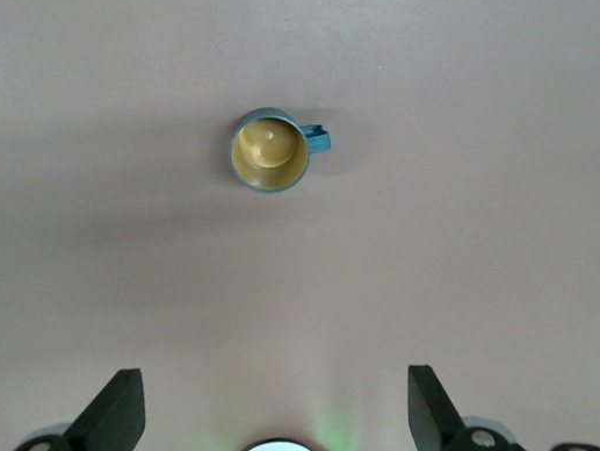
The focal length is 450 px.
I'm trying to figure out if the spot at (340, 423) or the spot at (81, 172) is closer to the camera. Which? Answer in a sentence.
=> Between the spot at (340, 423) and the spot at (81, 172), the lens is nearest to the spot at (81, 172).
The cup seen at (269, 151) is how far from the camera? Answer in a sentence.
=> Looking through the camera, the cup seen at (269, 151) is about 0.530 metres away.
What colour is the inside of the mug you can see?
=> The inside of the mug is yellow.
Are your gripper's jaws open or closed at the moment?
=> My gripper's jaws are open, with a wide gap between them.
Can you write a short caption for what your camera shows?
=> A lone mug sits on a plain pale surface beyond a robot gripper's dark fingers.
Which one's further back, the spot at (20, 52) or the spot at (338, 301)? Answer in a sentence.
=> Of the spot at (20, 52) and the spot at (338, 301), the more distant from the viewpoint is the spot at (338, 301).
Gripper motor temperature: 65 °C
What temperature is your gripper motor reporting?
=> My gripper motor is reporting 65 °C.
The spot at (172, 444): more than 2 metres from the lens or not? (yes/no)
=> no
